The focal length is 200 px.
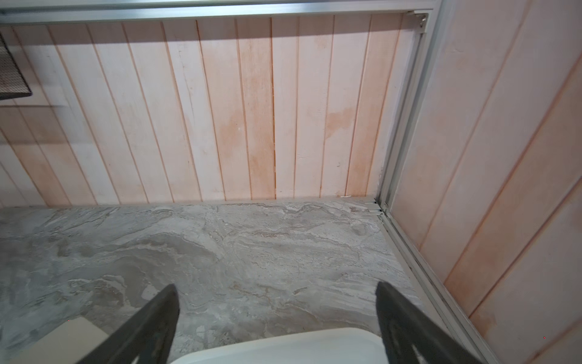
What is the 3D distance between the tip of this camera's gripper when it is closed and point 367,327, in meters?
0.26

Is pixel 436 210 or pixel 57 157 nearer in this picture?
pixel 436 210

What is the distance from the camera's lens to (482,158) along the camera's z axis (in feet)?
0.92

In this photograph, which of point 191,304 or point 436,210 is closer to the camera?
point 191,304

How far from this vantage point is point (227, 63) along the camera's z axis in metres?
0.41

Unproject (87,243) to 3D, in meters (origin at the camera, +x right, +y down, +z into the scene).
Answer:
(-0.400, 0.124, 0.423)

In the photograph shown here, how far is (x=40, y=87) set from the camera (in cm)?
43.5

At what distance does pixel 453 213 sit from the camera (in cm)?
32.7

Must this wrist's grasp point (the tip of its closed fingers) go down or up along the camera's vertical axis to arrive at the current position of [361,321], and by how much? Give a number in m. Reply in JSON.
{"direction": "down", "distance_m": 0.133}

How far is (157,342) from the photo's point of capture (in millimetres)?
79

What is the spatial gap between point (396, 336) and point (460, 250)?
1.100ft

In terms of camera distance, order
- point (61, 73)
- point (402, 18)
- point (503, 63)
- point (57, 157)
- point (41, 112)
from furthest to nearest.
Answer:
point (57, 157) > point (41, 112) > point (61, 73) > point (402, 18) > point (503, 63)

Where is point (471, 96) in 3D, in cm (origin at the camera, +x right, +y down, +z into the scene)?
(28.0, -11.2, 29.5)

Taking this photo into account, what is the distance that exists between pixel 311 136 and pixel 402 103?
0.636 ft

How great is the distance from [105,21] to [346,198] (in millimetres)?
588

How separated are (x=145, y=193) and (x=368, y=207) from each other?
0.57 meters

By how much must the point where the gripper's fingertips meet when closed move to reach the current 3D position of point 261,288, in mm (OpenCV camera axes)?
(-30, 112, 231)

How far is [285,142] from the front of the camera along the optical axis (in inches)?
18.67

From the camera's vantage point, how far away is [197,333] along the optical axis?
27.6 cm

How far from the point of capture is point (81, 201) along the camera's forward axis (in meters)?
0.56

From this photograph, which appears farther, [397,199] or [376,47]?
[397,199]

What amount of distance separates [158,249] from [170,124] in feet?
0.84

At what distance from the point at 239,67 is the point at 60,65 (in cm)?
36.9

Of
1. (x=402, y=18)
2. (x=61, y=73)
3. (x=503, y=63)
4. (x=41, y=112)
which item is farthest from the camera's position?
(x=41, y=112)

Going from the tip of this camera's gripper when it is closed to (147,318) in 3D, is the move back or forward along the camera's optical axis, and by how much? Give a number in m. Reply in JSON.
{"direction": "back", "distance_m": 0.022}

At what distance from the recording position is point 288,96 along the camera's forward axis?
0.43 metres

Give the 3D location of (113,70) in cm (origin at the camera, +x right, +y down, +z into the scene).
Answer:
(-34.5, -21.3, 42.3)
